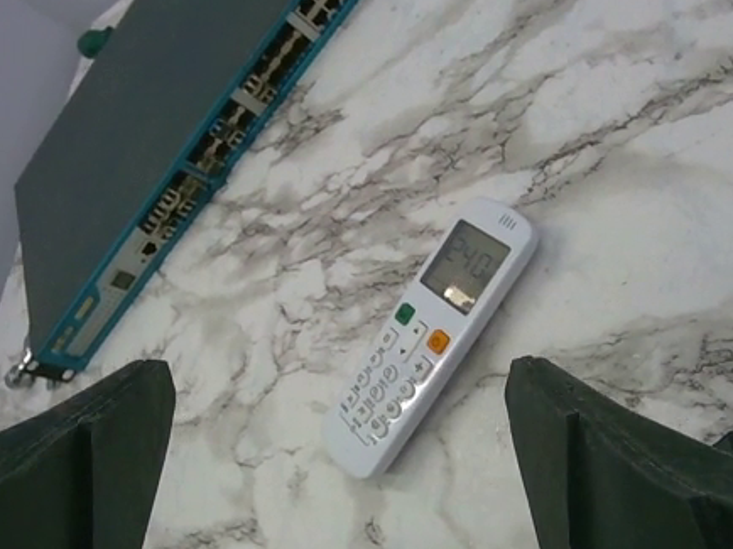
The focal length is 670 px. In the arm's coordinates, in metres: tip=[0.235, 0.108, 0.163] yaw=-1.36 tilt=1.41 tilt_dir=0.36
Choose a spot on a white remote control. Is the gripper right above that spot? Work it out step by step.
White remote control: at (456, 291)
Going straight down, the gripper lands at: (615, 475)
Error right in the picture ≈ -0.049 m
Error up in the picture ≈ 0.087 m
Picture right, in the arm's axes = (cos(yaw), sin(yaw)) = (cos(-1.36), sin(-1.36)) = (0.209, -0.978)
Picture up, in the arm's axes = (-sin(yaw), cos(yaw)) = (0.978, 0.209)
Move = error right × picture right + error up × picture up = -0.049 × (0.209, -0.978) + 0.087 × (0.978, 0.209) = (0.075, 0.066) m
Goal = tip + move = (0.235, 0.108) + (0.075, 0.066) = (0.310, 0.174) m
Distance to move = √(0.075² + 0.066²) = 0.100 m
Lined up (within 0.02 m)? 0.100 ≥ 0.02, so no
